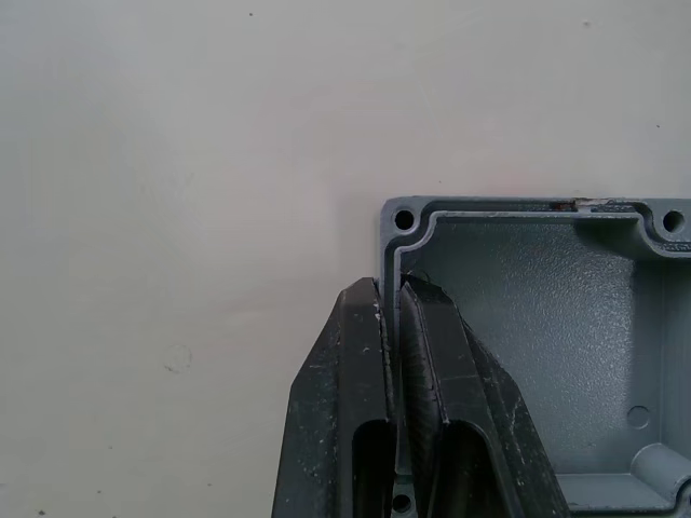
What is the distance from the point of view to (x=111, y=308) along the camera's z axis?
0.104 meters

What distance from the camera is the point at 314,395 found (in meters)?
0.063

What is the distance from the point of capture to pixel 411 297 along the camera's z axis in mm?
81

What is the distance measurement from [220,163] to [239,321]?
3.9 cm

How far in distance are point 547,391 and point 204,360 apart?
0.273 feet

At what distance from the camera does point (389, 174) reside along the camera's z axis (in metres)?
0.104

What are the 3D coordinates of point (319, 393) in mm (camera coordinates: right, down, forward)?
(-4, 20, 63)

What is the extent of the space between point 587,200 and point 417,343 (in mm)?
50

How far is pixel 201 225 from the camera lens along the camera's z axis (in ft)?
0.340

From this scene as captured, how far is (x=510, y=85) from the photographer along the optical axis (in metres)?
0.106

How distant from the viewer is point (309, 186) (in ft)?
0.338

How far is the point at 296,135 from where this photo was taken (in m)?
0.103

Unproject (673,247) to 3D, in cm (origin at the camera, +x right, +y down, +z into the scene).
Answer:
(6.9, -0.2, 8.9)

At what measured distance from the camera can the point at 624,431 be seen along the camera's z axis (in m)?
0.101

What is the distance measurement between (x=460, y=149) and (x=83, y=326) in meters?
0.102

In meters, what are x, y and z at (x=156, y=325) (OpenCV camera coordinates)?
(-0.047, 0.017, 0.104)
